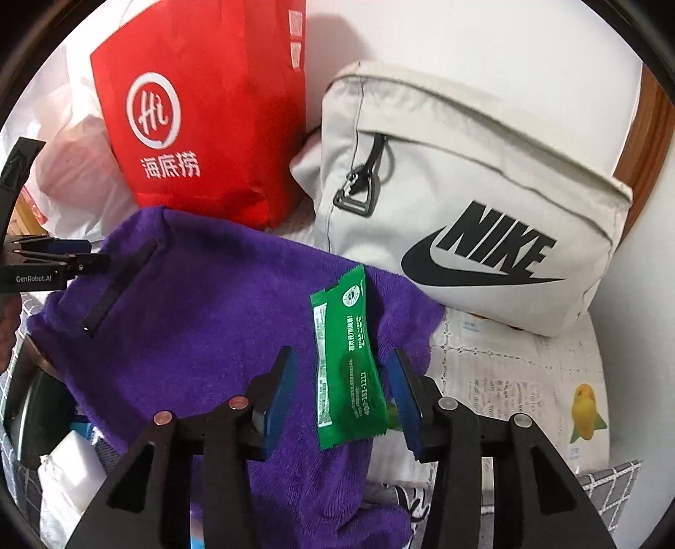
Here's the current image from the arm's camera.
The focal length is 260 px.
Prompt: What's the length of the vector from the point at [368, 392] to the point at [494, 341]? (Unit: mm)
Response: The distance from the point at [368, 392] to the point at [494, 341] is 139 millimetres.

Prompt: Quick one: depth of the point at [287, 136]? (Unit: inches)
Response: The camera sees the point at [287, 136] at a depth of 8.8 inches.

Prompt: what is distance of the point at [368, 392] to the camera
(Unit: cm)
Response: The point at [368, 392] sits 13.8 centimetres from the camera.

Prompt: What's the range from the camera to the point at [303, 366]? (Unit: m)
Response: In this image, the depth of the point at [303, 366] is roughly 0.181 metres.

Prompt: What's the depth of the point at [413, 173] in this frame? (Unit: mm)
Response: The distance between the lens and the point at [413, 173] is 165 millimetres.

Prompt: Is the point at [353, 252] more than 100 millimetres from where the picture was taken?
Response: yes

